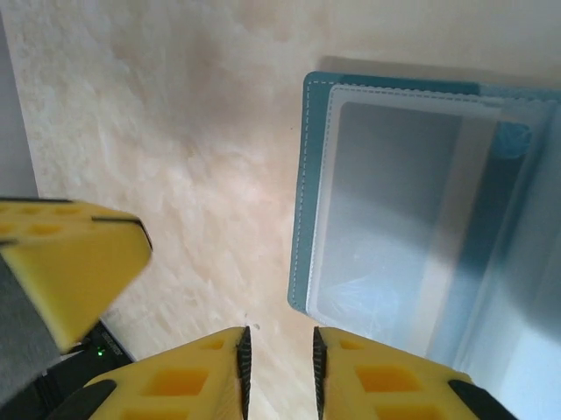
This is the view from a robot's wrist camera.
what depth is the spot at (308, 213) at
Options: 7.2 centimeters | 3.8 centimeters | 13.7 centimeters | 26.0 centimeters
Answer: 13.7 centimeters
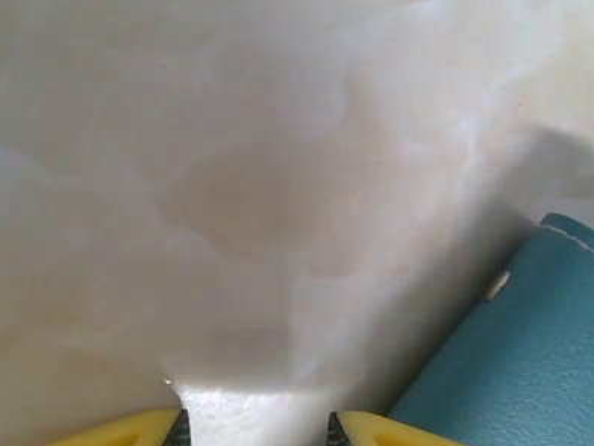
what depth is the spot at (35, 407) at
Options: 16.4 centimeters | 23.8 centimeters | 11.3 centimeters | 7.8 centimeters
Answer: 7.8 centimeters
